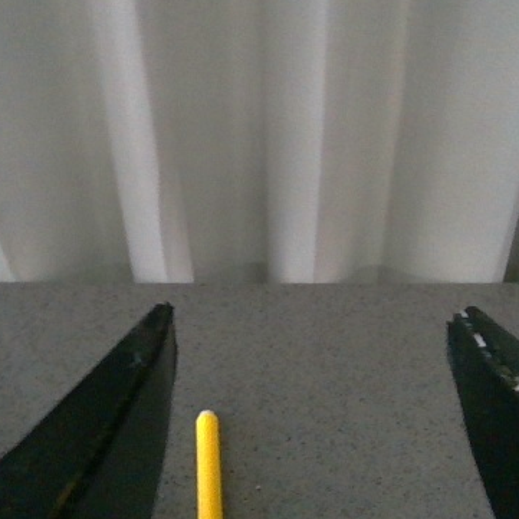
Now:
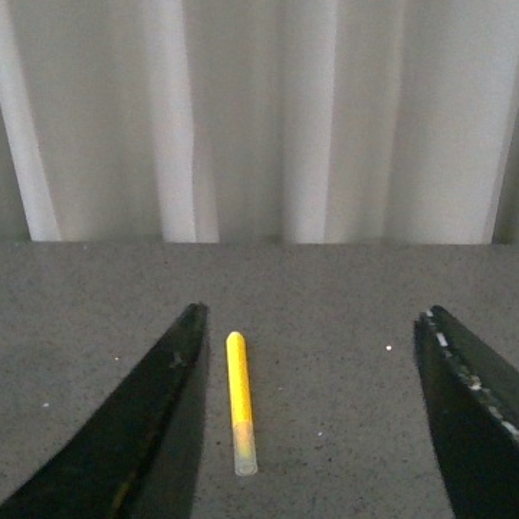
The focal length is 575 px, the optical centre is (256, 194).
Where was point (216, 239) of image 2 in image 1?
[190, 278]
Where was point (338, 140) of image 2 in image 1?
[329, 170]
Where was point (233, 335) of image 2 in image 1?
[205, 414]
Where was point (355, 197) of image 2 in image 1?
[349, 231]
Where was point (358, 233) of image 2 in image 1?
[352, 268]
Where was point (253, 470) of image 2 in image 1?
out of view
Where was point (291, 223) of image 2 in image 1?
[275, 259]
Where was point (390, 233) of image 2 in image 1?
[388, 272]
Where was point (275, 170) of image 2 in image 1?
[256, 200]
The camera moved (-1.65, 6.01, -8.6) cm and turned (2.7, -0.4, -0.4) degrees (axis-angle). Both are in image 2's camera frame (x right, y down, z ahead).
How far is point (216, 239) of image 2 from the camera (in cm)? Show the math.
Same point in image 1: (190, 278)
Lens distortion: small
With the camera's turn undone = (190, 278) rotated by (-2.7, 0.4, 0.4) degrees = (193, 305)
Disparity in y = 305 - 239 = 66 px
Pixels from centre = 305 - 194 = 111 px
Depth = (focal length × move down - pixels from centre × move ahead) / disparity = (575 × 6.01 - 111 × (-8.6)) / 66 = (3455.75 - (-954.6)) / 66 = 4410.35 / 66 = 66.8 cm
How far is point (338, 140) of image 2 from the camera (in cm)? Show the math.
Same point in image 1: (329, 170)
Lens distortion: small
With the camera's turn undone = (329, 170) rotated by (-2.7, 0.4, 0.4) degrees = (333, 198)
Disparity in y = 198 - 140 = 58 px
Pixels from centre = 198 - 194 = 4 px
Depth = (focal length × move down - pixels from centre × move ahead) / disparity = (575 × 6.01 - 4 × (-8.6)) / 58 = (3455.75 - (-34.4)) / 58 = 3490.15 / 58 = 60.2 cm
